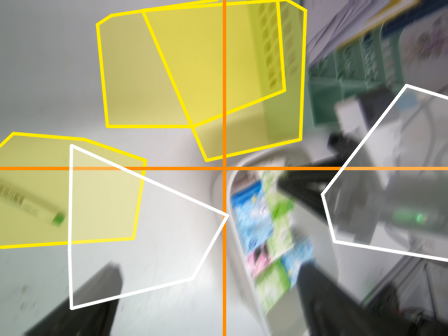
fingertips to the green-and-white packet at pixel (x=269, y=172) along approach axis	15.9 cm
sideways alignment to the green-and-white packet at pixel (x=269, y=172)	right by 7.8 cm
